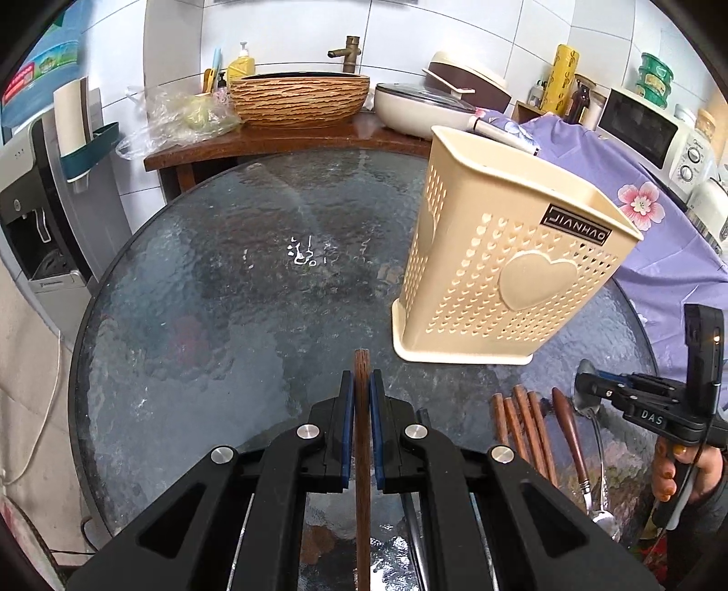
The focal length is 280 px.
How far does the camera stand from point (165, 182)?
1.889 feet

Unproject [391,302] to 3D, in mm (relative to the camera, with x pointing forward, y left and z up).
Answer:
(252, -25, 3)

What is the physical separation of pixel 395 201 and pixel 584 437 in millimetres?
374

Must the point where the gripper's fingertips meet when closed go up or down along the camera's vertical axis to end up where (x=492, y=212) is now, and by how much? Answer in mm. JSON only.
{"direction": "up", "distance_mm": 76}

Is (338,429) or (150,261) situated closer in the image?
(338,429)

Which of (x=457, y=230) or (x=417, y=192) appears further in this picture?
(x=417, y=192)

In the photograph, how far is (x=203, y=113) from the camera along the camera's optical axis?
1.606ft

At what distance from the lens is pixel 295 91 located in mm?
469

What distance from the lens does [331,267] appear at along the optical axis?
0.897 feet

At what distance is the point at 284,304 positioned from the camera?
9.31 inches

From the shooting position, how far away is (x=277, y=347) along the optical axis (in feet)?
0.686

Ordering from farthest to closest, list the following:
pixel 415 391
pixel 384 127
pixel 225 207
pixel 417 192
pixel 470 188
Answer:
pixel 384 127 → pixel 417 192 → pixel 225 207 → pixel 415 391 → pixel 470 188

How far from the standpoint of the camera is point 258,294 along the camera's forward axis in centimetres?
24.1

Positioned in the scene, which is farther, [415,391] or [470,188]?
[415,391]

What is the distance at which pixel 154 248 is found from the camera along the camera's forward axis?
10.44 inches

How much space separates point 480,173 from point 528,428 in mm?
188

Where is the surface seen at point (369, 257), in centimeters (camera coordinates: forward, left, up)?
(28.9, -0.6, 5.0)

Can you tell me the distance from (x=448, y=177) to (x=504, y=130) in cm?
68.6

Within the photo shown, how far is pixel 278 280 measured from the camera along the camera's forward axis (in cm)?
25.5

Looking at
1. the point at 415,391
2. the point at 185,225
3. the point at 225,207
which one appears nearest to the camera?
the point at 415,391

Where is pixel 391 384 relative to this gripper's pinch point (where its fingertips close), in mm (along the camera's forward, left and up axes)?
(71, -21, -24)

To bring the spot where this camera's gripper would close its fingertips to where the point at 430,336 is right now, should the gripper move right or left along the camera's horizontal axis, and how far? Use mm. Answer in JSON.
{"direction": "right", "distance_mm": 48}

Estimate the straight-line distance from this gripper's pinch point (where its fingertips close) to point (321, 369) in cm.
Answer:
7.9

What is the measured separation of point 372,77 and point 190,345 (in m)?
1.054

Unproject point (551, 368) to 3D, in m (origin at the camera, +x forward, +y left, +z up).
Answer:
(0.223, -0.183, -0.061)

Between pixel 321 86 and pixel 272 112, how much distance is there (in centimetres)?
12.9

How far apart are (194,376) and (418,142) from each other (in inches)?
27.14
